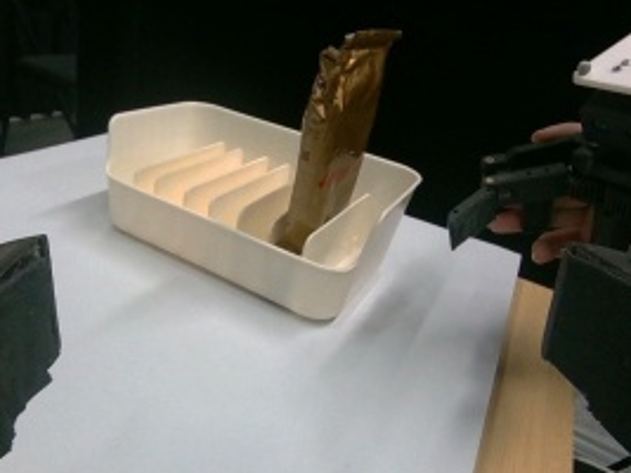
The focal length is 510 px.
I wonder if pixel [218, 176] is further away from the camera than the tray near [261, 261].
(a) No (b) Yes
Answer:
(b) Yes
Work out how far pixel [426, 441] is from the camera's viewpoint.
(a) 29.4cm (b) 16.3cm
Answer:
(a) 29.4cm
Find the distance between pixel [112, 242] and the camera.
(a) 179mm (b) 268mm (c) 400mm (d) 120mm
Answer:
(c) 400mm
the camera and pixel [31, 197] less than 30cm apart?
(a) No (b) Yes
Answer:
(a) No
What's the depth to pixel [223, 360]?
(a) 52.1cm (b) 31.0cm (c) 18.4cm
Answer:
(b) 31.0cm
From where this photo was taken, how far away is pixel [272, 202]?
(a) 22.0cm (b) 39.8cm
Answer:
(b) 39.8cm
